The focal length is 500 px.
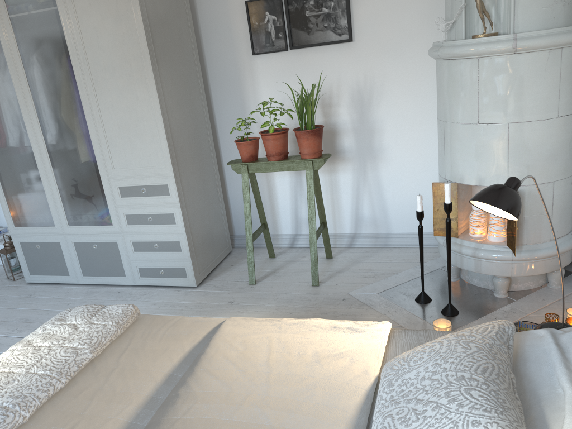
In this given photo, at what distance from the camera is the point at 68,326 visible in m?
1.71

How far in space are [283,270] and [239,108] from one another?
1195 millimetres

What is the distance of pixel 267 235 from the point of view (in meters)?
3.50

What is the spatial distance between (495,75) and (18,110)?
509 centimetres

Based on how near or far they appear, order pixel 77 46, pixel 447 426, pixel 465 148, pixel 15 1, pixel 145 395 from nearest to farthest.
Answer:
pixel 447 426 < pixel 145 395 < pixel 465 148 < pixel 77 46 < pixel 15 1

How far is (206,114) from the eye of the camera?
136 inches

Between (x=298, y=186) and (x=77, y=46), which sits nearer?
(x=77, y=46)

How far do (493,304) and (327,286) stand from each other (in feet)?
3.13

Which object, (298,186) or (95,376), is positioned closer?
(95,376)

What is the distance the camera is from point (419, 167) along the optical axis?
3322 millimetres

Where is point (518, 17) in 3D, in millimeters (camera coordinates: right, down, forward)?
(1053, -932, 2241)

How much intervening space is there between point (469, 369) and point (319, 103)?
8.57 feet

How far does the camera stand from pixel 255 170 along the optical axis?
312cm

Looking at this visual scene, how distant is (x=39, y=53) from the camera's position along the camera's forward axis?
5095 mm

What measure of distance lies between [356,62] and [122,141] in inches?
61.6

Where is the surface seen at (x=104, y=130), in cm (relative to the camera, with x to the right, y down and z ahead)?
(-112, -57, 306)

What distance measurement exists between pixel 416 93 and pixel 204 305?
189 centimetres

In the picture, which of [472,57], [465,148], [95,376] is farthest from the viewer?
[465,148]

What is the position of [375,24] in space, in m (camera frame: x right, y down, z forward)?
(0.56, -1.24, 3.09)

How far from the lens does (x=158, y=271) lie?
3.33 m

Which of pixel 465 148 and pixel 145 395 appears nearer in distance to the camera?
pixel 145 395

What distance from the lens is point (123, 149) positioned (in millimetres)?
3069

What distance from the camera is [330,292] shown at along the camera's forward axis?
2992 millimetres
